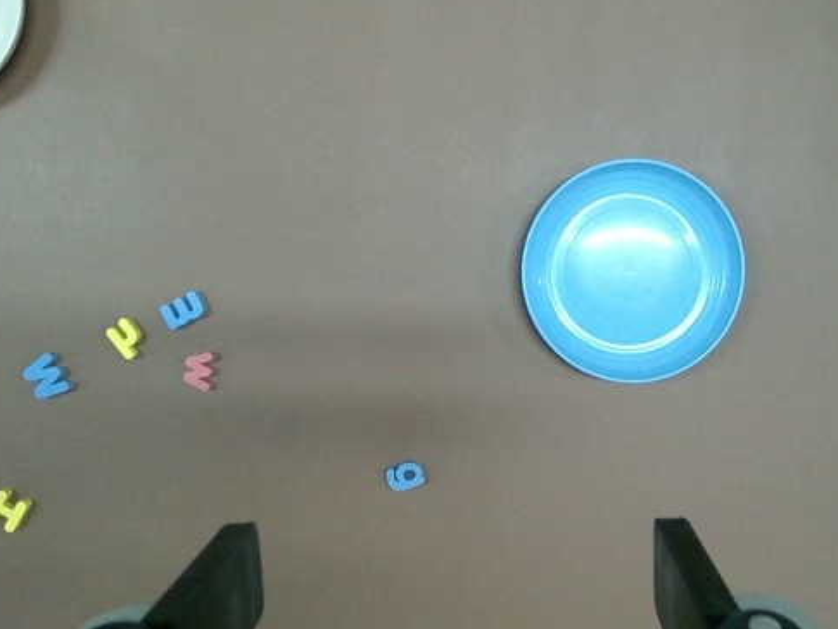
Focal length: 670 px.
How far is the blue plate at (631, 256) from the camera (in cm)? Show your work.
True span ≈ 19.5 cm
Edges: (633, 159), (633, 381)
Span in pixels = 381 - 159 = 222 px
Distance from the camera = focal length · true span / span in pixels = 670 · 19.5 / 222 = 58.9 cm
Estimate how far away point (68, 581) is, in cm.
62.2
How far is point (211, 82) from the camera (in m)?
0.597
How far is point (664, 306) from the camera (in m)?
0.604
